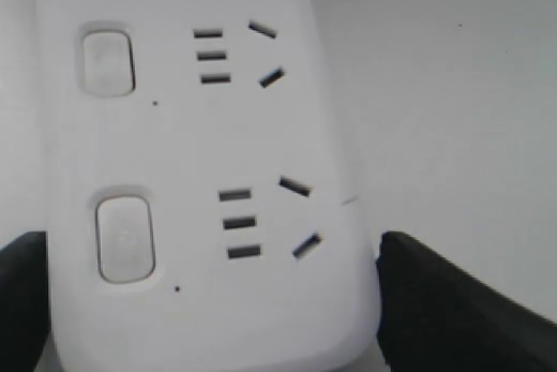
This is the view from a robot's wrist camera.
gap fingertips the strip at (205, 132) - 3.6 centimetres.
